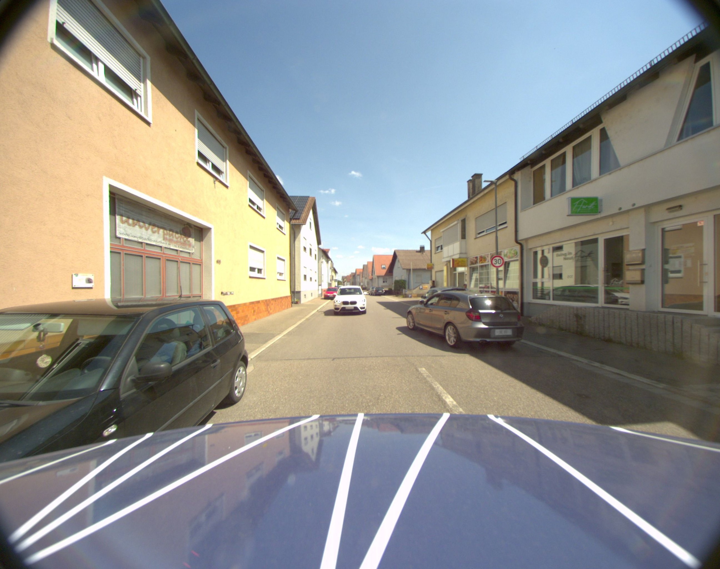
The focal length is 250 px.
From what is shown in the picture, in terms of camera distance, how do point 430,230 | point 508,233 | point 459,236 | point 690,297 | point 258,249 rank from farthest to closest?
point 430,230 > point 459,236 > point 508,233 > point 258,249 > point 690,297

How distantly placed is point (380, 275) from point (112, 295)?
54.0 m

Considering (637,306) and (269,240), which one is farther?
(269,240)

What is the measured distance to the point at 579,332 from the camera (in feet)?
24.5

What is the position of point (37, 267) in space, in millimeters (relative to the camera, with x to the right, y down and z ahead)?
(-4333, -260, 3380)

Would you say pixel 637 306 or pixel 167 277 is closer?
pixel 167 277

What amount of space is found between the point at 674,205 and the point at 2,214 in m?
11.9

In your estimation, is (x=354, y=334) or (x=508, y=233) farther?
(x=508, y=233)

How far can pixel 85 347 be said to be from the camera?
1.80 metres

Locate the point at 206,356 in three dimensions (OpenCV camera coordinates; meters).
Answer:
(-1.96, 0.87, 3.20)

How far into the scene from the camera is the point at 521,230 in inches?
435

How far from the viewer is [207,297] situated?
7559mm

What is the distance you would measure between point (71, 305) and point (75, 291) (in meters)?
0.21

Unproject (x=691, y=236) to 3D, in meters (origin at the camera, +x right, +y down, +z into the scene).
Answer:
(8.75, -1.34, 6.70)

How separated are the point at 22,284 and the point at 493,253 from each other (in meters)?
15.8

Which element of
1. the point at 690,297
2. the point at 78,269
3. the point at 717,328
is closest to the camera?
the point at 78,269

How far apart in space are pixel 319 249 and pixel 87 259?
3006 centimetres

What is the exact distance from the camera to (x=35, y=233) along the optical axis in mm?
3364

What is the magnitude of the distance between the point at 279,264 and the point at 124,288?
1048 centimetres

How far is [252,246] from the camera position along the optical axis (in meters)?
10.8

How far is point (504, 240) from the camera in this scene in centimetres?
1286

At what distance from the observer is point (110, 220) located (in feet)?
15.4

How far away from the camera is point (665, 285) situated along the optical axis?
21.9ft
